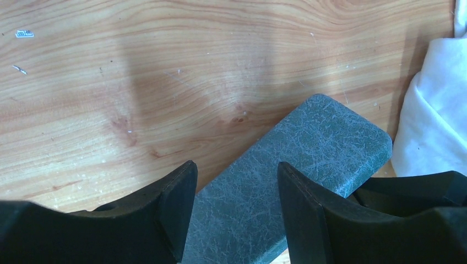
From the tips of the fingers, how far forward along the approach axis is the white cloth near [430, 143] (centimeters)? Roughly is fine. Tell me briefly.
6cm or so.
